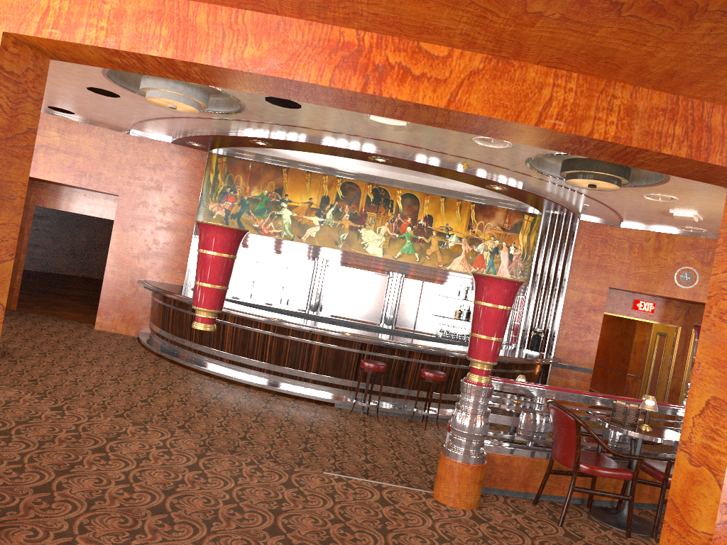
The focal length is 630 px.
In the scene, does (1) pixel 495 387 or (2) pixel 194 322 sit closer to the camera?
(2) pixel 194 322

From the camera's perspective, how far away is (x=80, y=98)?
29.7ft

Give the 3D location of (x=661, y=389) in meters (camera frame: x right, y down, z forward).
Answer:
(5.73, 2.08, 12.12)

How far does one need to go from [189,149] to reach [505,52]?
33.5ft

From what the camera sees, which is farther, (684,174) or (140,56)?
(684,174)

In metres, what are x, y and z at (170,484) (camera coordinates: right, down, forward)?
(-1.17, 1.23, 3.82)

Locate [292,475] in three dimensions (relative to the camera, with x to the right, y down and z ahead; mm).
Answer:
(-491, 1352, 4372)

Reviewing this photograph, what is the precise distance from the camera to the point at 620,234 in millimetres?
11389

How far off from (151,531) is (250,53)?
2.39 m

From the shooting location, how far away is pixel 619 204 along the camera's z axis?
9.45 m

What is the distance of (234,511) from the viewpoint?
3.59 metres

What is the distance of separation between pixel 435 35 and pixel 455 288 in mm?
10049

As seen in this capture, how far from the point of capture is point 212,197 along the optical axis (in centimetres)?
1161

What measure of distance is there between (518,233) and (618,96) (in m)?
9.79

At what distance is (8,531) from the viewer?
9.51 ft

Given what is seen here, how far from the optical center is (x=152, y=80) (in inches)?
283

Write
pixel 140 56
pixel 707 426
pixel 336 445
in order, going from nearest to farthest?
pixel 140 56, pixel 707 426, pixel 336 445

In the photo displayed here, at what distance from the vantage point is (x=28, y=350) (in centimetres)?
862

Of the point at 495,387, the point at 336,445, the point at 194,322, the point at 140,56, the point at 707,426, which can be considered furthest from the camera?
the point at 336,445

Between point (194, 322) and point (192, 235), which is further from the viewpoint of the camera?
point (192, 235)

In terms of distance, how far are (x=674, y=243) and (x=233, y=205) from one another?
25.9 ft

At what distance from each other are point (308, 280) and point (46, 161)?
16.2 feet

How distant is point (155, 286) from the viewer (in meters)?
10.3
